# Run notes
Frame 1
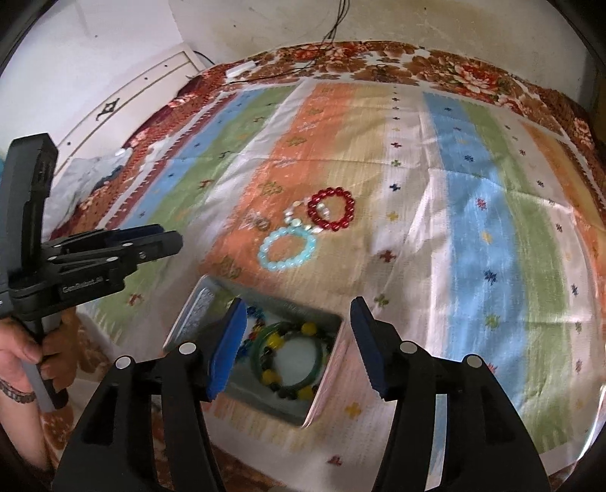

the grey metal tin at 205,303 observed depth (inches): 8.4
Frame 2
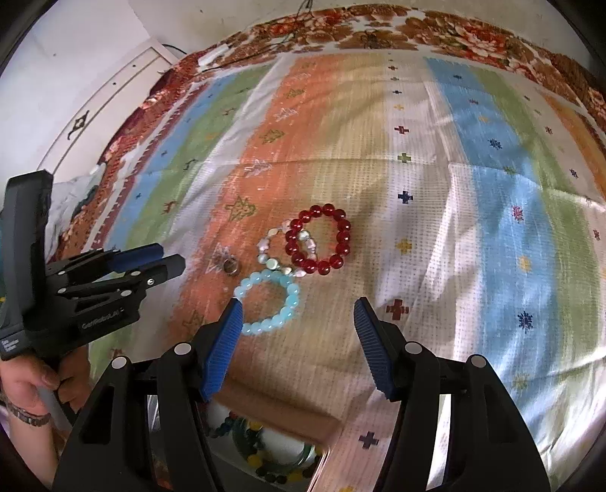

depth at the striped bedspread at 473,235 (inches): 7.2
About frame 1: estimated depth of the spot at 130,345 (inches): 9.5
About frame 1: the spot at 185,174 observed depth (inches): 17.2
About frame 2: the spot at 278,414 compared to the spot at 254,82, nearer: spot at 278,414
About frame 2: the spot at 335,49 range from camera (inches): 17.4
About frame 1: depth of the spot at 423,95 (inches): 18.8
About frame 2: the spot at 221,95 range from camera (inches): 18.4
